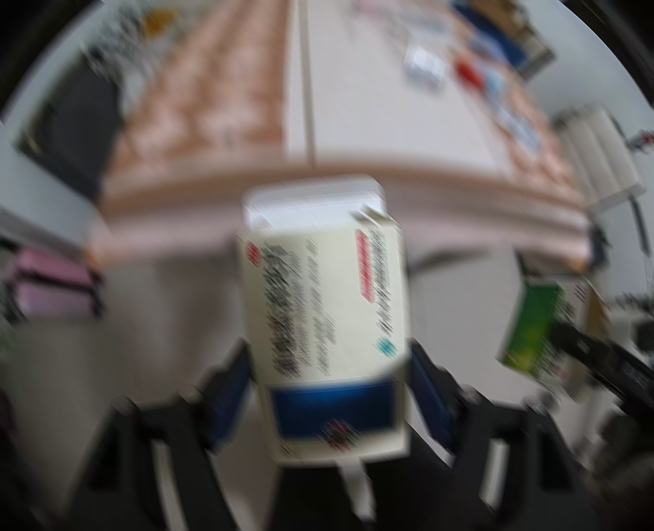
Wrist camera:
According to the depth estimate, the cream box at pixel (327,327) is 102 millimeters from the camera.
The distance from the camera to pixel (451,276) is 1045 millimeters.
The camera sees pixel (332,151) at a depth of 242 millimeters.
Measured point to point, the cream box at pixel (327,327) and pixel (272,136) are 229 millimeters apart.
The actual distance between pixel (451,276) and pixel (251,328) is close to 1110 millimeters.
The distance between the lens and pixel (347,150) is 244 millimeters.
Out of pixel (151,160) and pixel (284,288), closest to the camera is pixel (284,288).
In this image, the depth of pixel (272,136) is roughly 238 millimeters.
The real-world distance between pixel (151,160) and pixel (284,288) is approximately 267 millimeters.
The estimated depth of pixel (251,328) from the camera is 102 millimeters.
